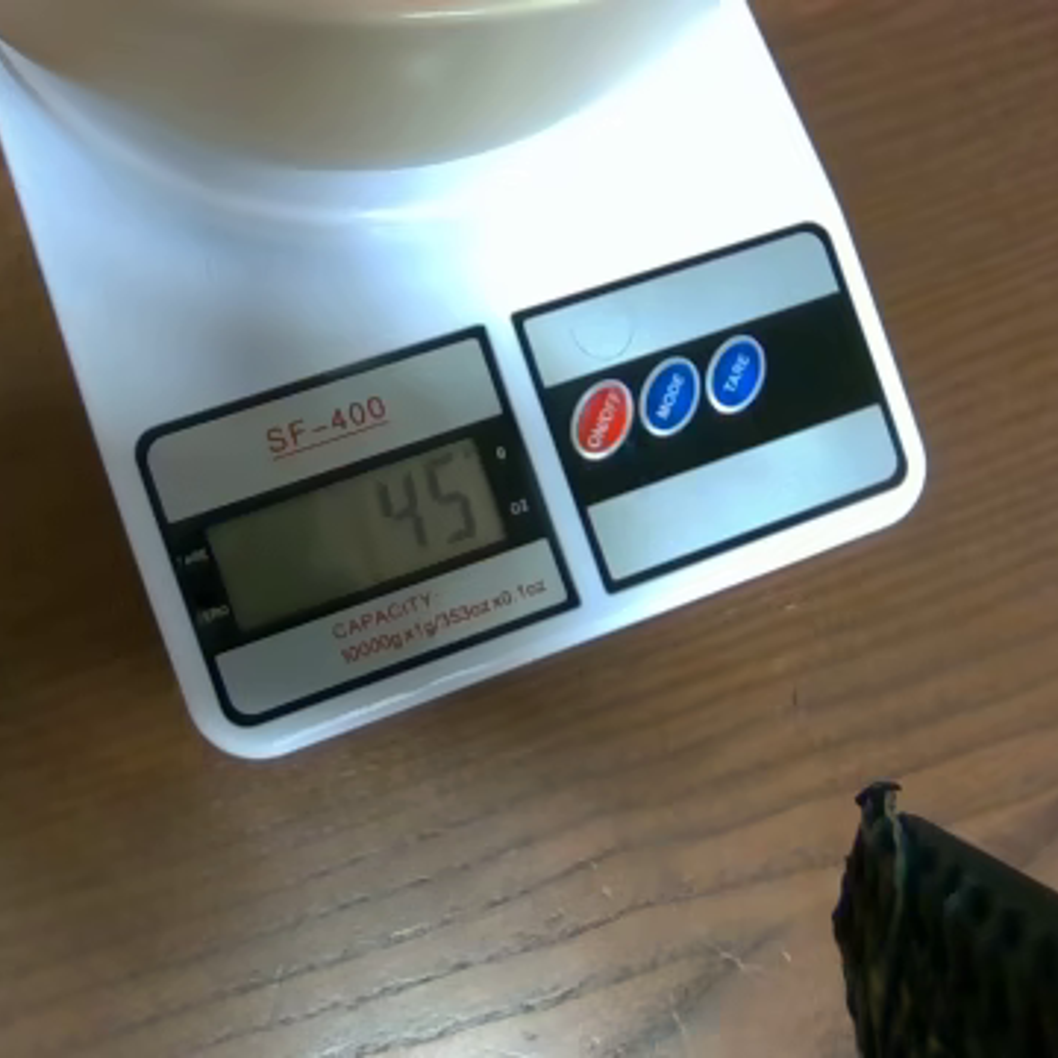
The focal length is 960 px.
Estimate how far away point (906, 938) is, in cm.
8.8
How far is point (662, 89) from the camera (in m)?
0.185
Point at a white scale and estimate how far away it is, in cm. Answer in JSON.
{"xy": [492, 383], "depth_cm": 17.5}
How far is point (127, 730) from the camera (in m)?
0.179
